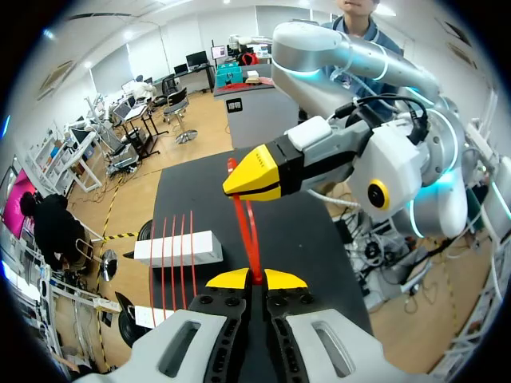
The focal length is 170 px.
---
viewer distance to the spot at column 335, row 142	0.12 meters.
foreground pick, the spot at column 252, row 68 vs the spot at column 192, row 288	The spot at column 192, row 288.
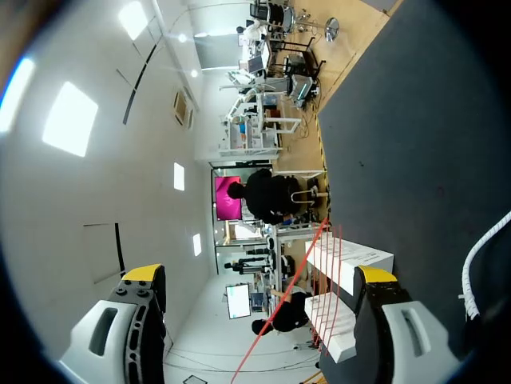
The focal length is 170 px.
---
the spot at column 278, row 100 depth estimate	4.35 meters.
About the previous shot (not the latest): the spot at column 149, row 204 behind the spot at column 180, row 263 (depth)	1.20 meters.
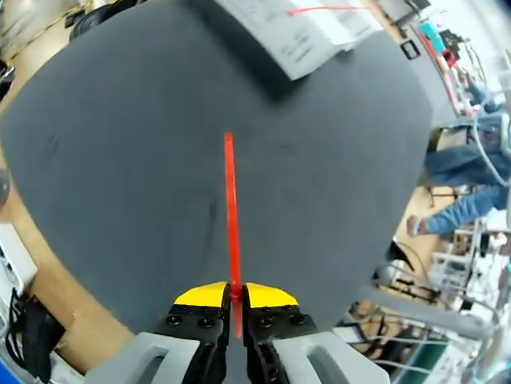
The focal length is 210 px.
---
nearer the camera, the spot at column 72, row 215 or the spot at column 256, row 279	The spot at column 72, row 215.
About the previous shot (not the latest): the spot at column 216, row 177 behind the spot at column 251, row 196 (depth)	0.51 meters.
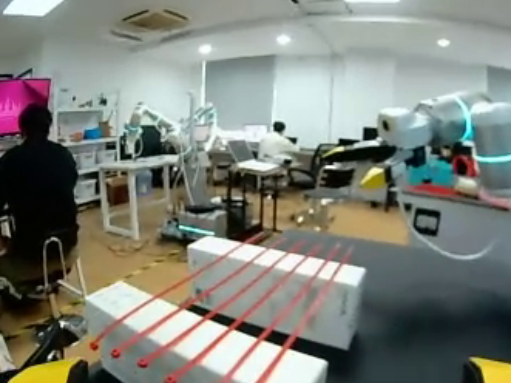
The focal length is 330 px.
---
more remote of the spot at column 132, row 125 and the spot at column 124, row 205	The spot at column 124, row 205.
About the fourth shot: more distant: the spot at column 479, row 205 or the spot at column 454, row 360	The spot at column 479, row 205.
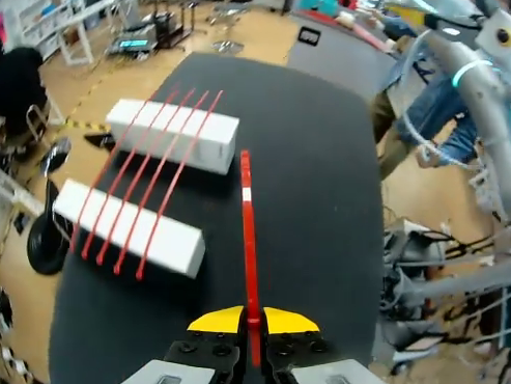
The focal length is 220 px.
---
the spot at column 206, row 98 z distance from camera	0.58 meters.
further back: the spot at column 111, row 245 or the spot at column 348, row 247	The spot at column 348, row 247.
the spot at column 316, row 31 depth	1.28 meters.
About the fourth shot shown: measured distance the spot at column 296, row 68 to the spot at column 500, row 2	3.76 meters.
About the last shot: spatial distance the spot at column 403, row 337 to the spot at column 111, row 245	1.24 meters.
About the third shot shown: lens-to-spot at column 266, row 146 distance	0.27 meters.
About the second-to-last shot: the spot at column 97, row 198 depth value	4.63 meters.
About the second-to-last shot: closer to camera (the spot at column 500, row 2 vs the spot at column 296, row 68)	The spot at column 500, row 2.
